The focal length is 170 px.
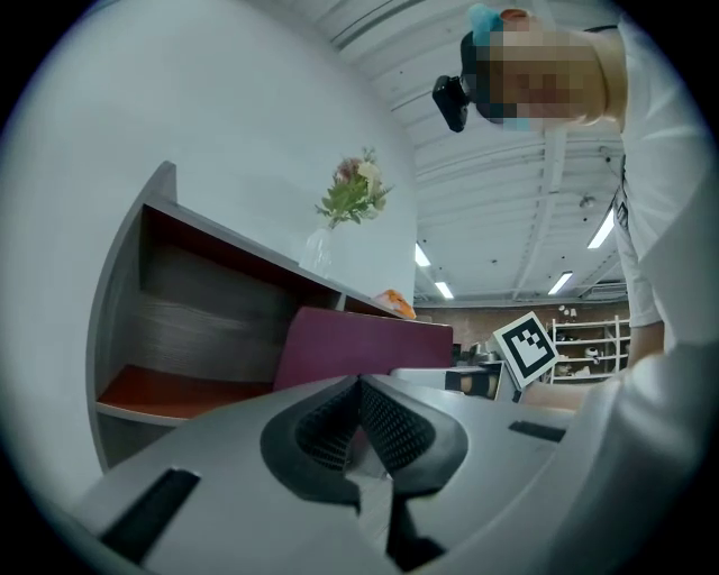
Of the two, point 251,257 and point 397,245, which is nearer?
point 251,257

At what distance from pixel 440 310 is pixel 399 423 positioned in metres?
5.454

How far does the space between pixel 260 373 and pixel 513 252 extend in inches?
142.93

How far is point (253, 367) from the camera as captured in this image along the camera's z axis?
10.95 inches

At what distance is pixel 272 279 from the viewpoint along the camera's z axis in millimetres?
284

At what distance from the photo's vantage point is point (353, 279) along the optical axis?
0.534m

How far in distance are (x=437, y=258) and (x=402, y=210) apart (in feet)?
8.426

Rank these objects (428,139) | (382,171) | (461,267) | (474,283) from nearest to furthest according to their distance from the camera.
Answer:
1. (382,171)
2. (428,139)
3. (461,267)
4. (474,283)

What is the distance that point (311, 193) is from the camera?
1.393 ft

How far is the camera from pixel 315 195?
434 mm

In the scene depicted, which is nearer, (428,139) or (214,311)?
(214,311)

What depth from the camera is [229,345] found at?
248mm

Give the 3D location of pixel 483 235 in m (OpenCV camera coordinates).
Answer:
(1.910, -0.832, 2.229)

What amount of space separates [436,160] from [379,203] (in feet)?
5.523

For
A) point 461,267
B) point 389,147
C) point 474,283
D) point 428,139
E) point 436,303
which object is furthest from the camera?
point 436,303

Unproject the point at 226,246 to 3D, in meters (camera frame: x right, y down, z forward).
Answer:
(-0.168, -0.053, 0.176)

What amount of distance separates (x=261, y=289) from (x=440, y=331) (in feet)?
1.048

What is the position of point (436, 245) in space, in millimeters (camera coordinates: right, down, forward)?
(1326, -759, 2767)

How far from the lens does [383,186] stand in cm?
75.6

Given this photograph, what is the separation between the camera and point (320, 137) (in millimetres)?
450

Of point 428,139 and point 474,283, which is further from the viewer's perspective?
point 474,283

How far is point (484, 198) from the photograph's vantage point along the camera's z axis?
5.406ft

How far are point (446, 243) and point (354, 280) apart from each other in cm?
268.8
